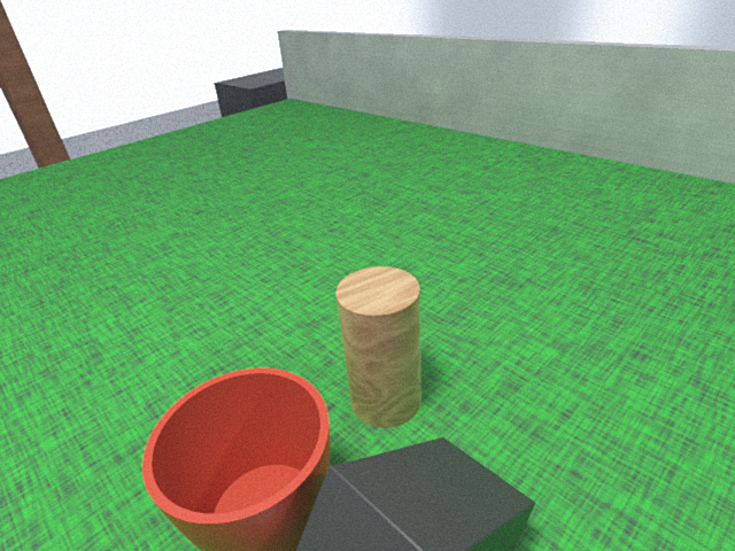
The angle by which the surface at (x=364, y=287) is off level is 0 deg.
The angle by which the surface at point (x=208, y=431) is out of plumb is 8 deg.
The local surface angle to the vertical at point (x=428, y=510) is 54 deg.
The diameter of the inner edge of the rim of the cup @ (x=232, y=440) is 64mm.
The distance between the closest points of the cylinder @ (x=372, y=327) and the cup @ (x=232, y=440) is 33mm.
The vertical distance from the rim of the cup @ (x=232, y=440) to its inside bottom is 55mm.
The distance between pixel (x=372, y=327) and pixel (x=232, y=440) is 85mm.
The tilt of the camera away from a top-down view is 57 deg.
